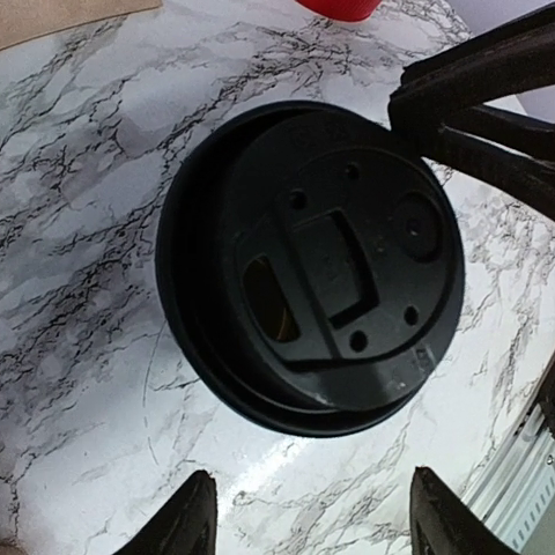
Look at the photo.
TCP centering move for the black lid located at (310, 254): left by 1 millimeter; up by 59 millimeters
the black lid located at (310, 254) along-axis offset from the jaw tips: 14 millimeters
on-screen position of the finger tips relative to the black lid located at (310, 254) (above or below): below
